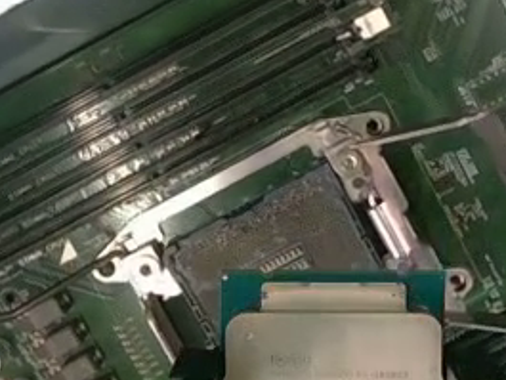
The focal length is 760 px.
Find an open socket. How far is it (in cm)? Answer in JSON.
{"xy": [260, 251], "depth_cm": 23.5}
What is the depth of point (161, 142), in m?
0.233
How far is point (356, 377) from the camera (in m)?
0.143
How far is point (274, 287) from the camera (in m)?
0.146
